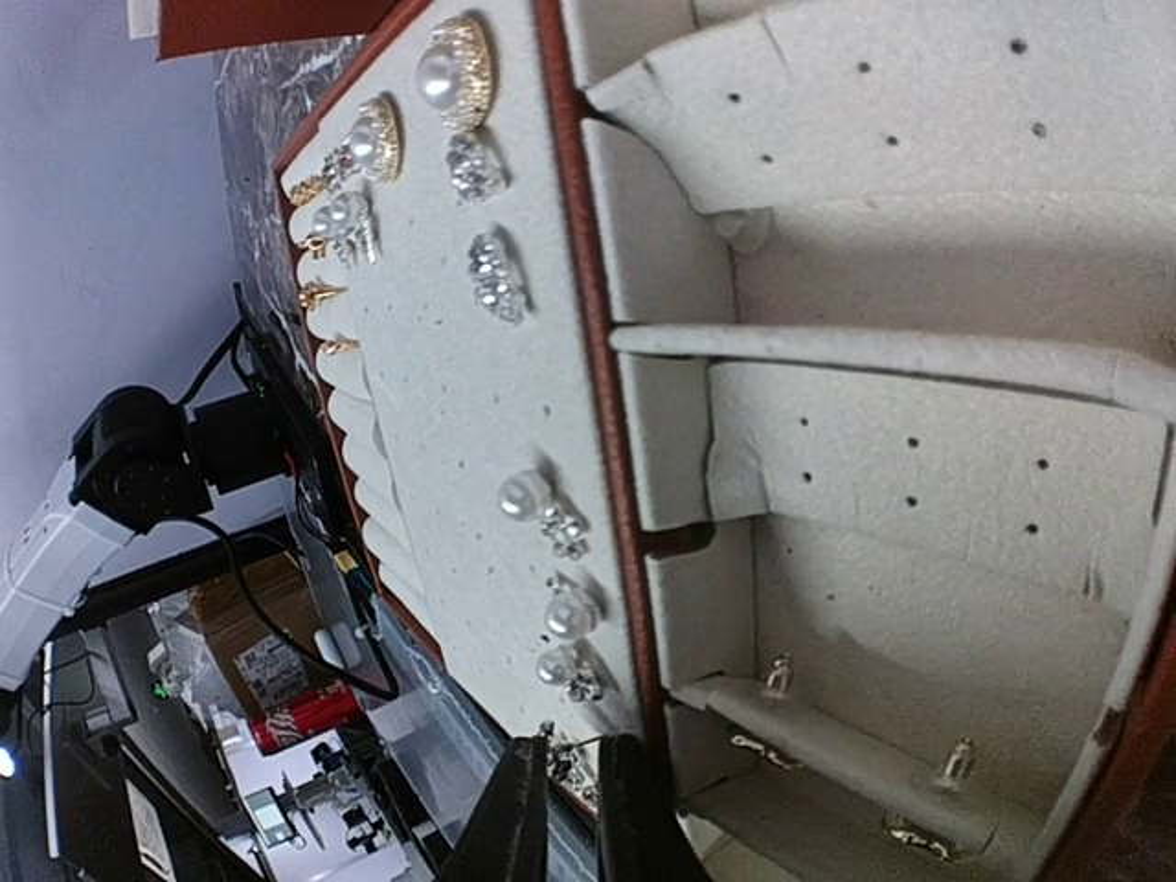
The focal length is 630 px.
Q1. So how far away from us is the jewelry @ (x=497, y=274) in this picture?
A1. 7.3 cm.

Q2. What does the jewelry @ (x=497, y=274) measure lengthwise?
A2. 1.1 cm.

